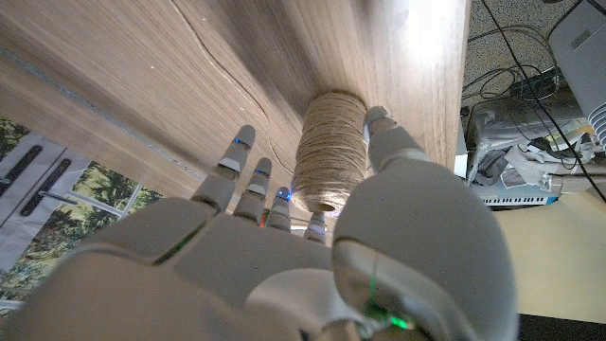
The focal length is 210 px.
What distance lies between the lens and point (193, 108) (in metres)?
0.275

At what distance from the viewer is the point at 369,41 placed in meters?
0.165

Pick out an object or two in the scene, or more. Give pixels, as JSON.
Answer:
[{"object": "loose thread", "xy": [221, 67]}]

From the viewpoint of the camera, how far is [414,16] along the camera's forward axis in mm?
146

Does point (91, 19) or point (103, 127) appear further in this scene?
point (103, 127)

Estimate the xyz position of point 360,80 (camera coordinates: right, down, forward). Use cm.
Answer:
(5.0, -8.4, 19.5)

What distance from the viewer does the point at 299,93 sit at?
220mm

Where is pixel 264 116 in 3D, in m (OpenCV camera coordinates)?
(-0.052, -0.071, 0.260)

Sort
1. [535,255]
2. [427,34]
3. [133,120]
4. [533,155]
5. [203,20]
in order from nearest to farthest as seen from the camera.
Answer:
[427,34] < [203,20] < [133,120] < [533,155] < [535,255]

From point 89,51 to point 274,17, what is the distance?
22.1cm

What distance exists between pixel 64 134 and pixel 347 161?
0.573m

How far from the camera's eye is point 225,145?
335mm

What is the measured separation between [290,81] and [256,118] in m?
0.076

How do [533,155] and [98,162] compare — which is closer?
[98,162]

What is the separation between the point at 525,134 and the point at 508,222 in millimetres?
899

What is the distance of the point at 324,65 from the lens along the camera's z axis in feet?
0.622

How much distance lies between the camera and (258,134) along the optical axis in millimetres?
292

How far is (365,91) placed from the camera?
0.203 m
